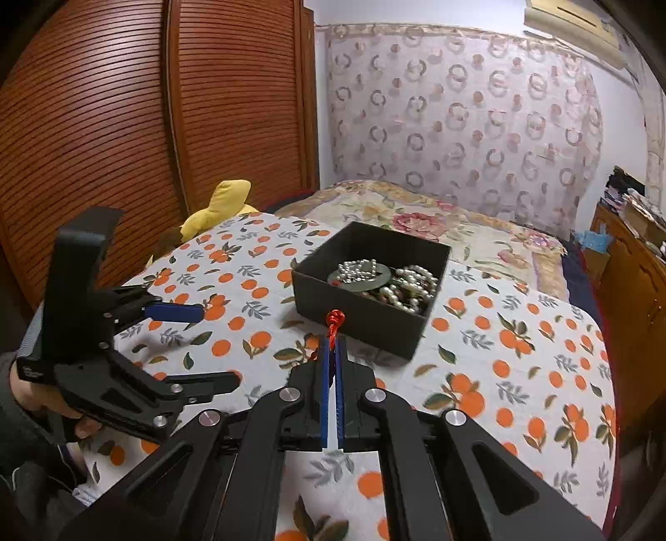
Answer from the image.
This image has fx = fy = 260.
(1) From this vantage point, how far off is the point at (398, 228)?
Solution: 1.039m
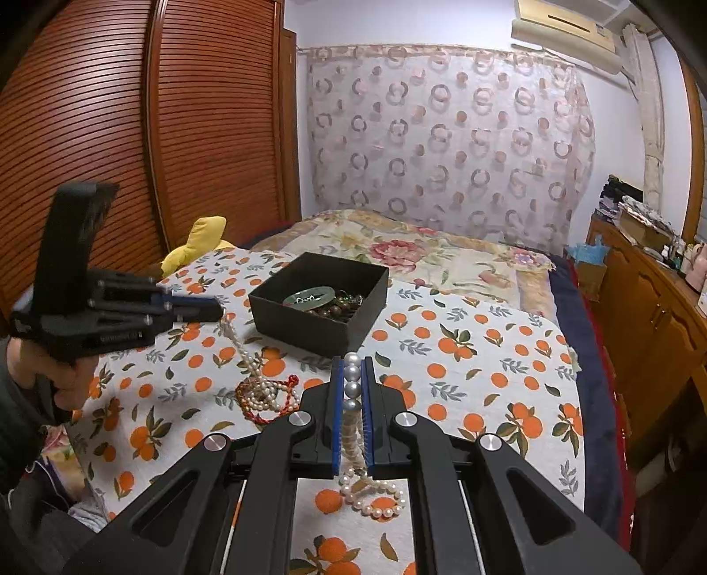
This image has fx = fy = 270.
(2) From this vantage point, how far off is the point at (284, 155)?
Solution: 1.264m
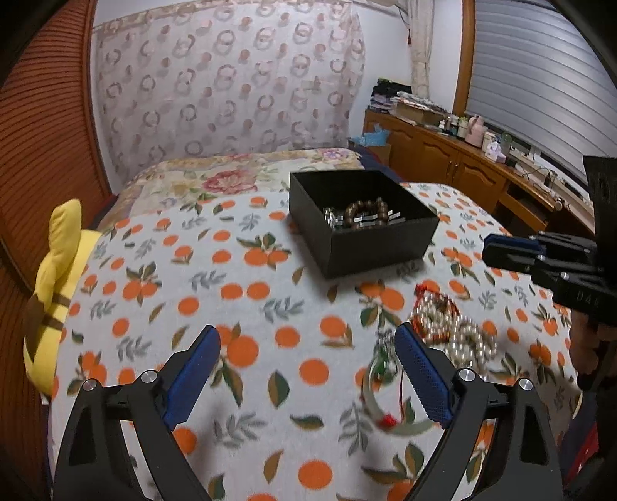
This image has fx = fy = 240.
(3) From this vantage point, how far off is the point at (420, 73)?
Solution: 1.426m
